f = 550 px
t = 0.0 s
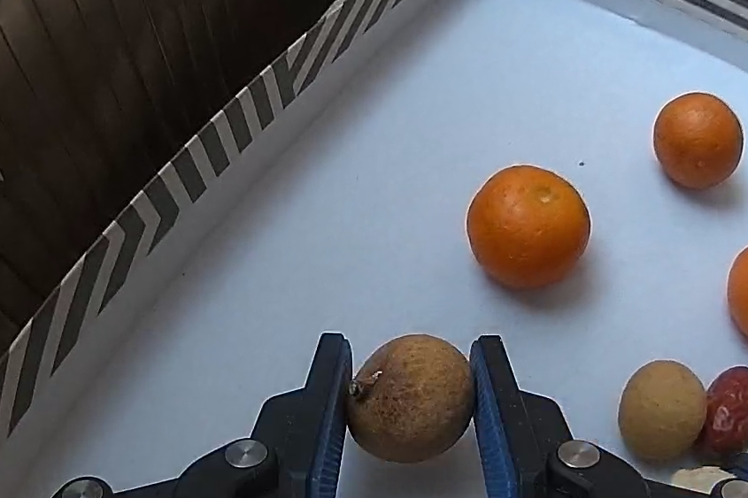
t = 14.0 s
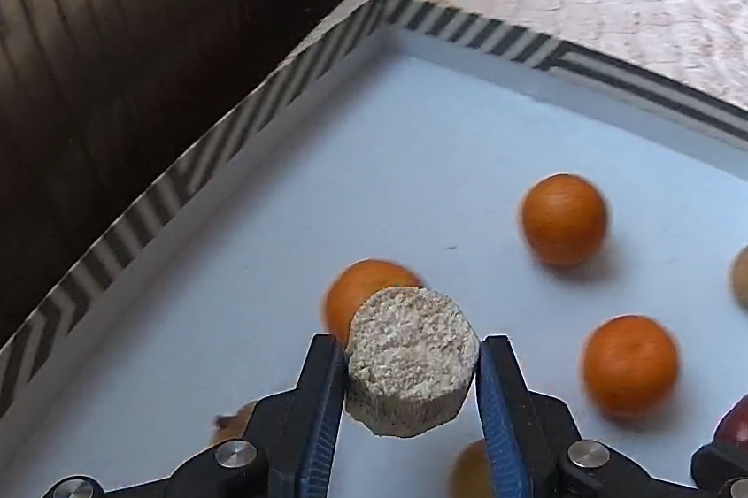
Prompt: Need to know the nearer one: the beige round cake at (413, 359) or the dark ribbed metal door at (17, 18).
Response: the beige round cake

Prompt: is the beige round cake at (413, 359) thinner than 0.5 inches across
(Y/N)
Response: N

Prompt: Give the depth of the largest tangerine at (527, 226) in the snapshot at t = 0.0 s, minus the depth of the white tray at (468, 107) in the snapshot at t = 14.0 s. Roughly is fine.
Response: -5 inches

